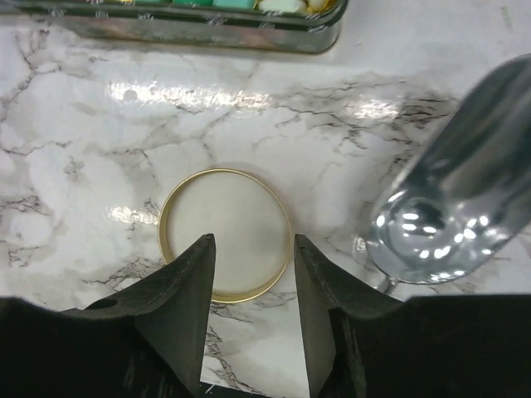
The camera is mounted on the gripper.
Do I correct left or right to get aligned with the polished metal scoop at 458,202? right
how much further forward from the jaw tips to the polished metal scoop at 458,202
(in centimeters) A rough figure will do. about 1 centimeter
